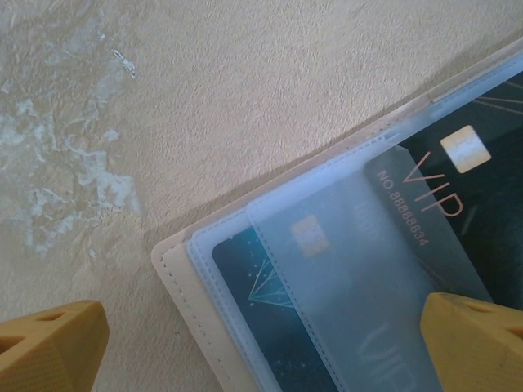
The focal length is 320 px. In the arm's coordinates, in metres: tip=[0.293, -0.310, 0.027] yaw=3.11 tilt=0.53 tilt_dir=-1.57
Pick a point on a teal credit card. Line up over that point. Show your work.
Teal credit card: at (274, 306)
Spot straight below the gripper: (260, 310)
Offset right in the picture ≈ 0.003 m
Offset up in the picture ≈ 0.001 m
Picture right, in the arm's axes = (cos(yaw), sin(yaw)) = (cos(3.11), sin(3.11)) = (-1.000, 0.032)
Picture up, in the arm's axes = (-sin(yaw), cos(yaw)) = (-0.032, -1.000)
Move = offset right × picture right + offset up × picture up = 0.003 × (-1.000, 0.032) + 0.001 × (-0.032, -1.000) = (-0.003, -0.001) m
New position = tip + move = (0.293, -0.310) + (-0.003, -0.001) = (0.290, -0.311) m
Length of the move = √((-0.003)² + (-0.001)²) = 0.003 m
Lined up before moving (within 0.02 m)? 0.003 < 0.02, so yes
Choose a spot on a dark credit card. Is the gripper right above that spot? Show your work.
Dark credit card: at (462, 192)
Spot straight below the gripper: (260, 310)
Offset right in the picture ≈ 0.056 m
Offset up in the picture ≈ 0.035 m
Picture right, in the arm's axes = (cos(yaw), sin(yaw)) = (cos(3.11), sin(3.11)) = (-1.000, 0.032)
Picture up, in the arm's axes = (-sin(yaw), cos(yaw)) = (-0.032, -1.000)
Move = offset right × picture right + offset up × picture up = 0.056 × (-1.000, 0.032) + 0.035 × (-0.032, -1.000) = (-0.057, -0.033) m
New position = tip + move = (0.293, -0.310) + (-0.057, -0.033) = (0.236, -0.343) m
Length of the move = √((-0.057)² + (-0.033)²) = 0.066 m
Lined up (within 0.02 m)? 0.066 ≥ 0.02, so no
